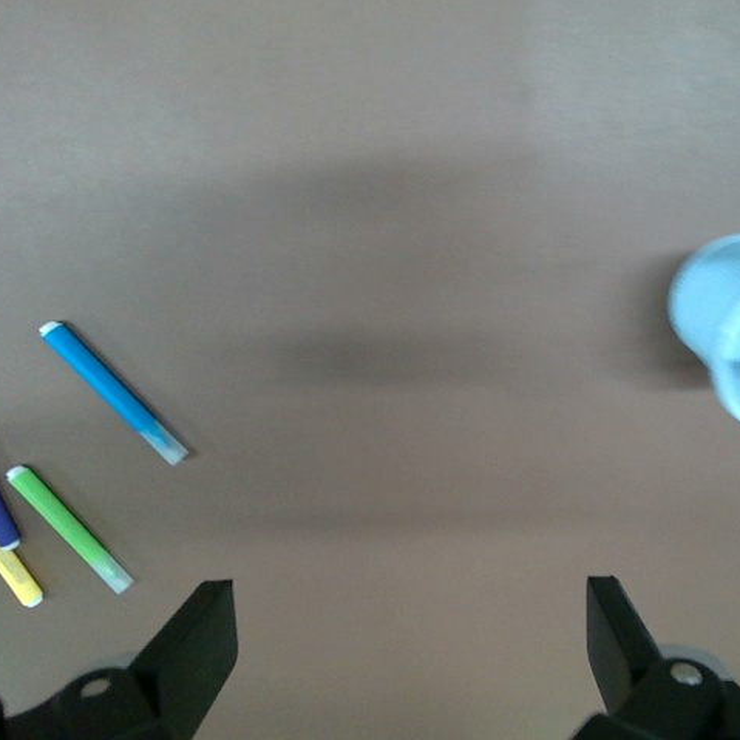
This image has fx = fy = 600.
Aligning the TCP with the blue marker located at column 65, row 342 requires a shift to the left.
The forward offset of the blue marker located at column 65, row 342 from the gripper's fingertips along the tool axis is 264 mm.
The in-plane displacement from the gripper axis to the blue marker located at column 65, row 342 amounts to 259 mm to the left and 51 mm up.
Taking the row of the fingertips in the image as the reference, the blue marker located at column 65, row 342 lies above it.
